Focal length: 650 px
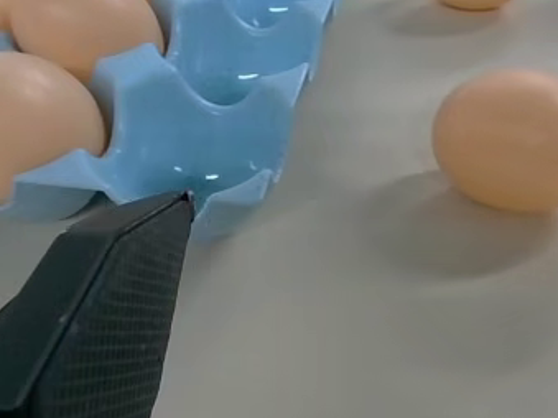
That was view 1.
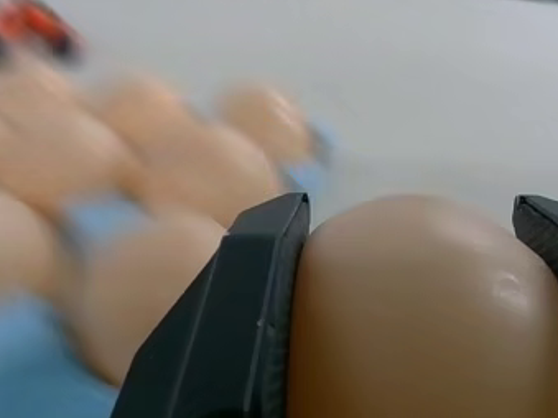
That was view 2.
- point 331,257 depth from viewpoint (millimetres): 82
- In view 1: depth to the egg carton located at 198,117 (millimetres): 192
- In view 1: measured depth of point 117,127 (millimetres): 186
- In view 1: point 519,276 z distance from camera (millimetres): 169
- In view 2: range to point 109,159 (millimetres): 211
